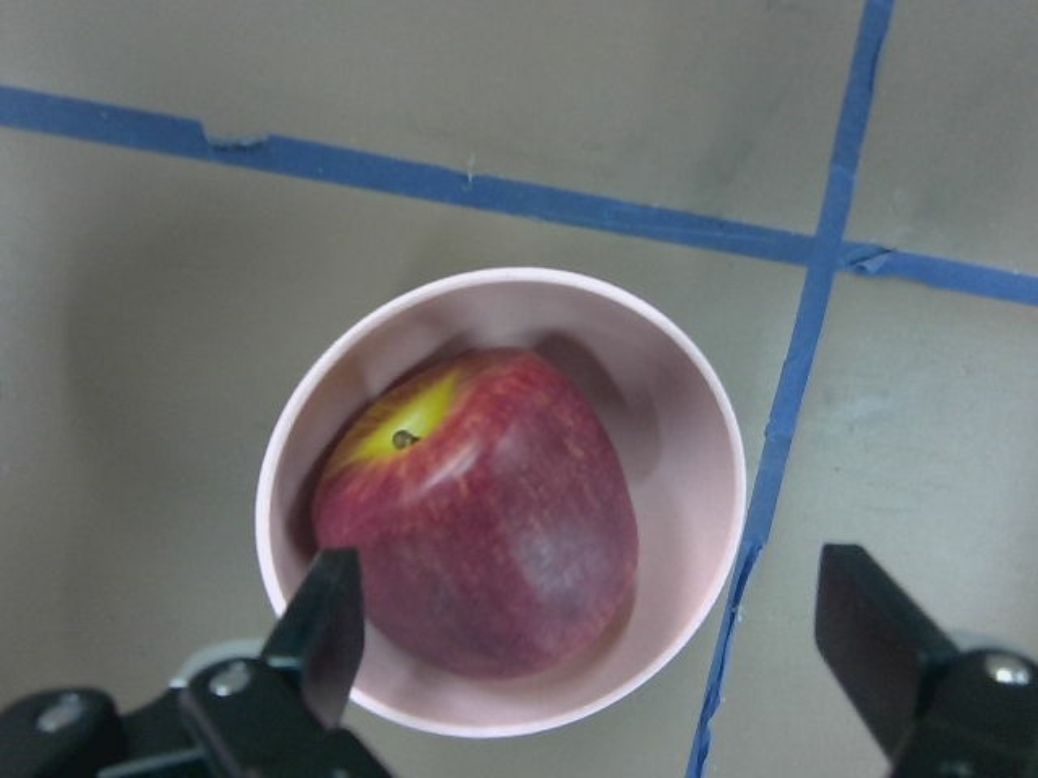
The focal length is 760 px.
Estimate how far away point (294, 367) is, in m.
0.216
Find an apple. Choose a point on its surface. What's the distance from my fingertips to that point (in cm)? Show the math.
Where the fingertips would meet: pixel (586, 570), depth ≈ 15.9 cm
Apple: pixel (474, 487), depth ≈ 17.3 cm
Ahead = object depth - fingertip depth = 17.3 - 15.9 = 1.4 cm
Right of the fingertips ≈ -2.5 cm
Down from the fingertips ≈ -1.6 cm
Total distance = sqrt(ahead^2 + right^2 + down^2) = sqrt(1.4^2 + (-2.5)^2 + (-1.6)^2) = 3.3 cm
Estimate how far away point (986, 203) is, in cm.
25.1
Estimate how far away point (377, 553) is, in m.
0.179
